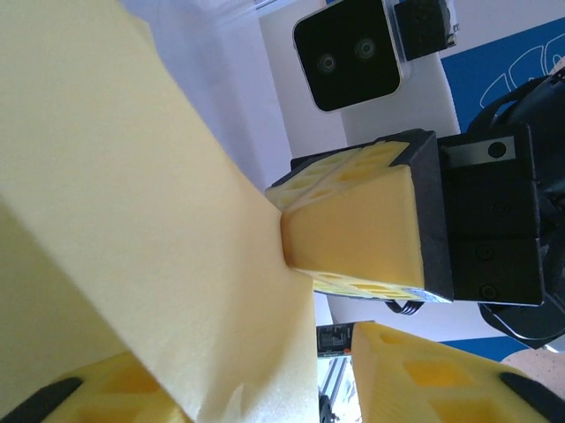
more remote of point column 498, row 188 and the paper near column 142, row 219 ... point column 498, row 188
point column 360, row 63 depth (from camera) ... 0.144 meters
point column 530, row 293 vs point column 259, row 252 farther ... point column 530, row 293
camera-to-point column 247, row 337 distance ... 0.073 meters
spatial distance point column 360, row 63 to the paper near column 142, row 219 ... 0.122 meters
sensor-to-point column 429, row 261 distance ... 0.099 meters
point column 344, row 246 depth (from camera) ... 0.089 meters
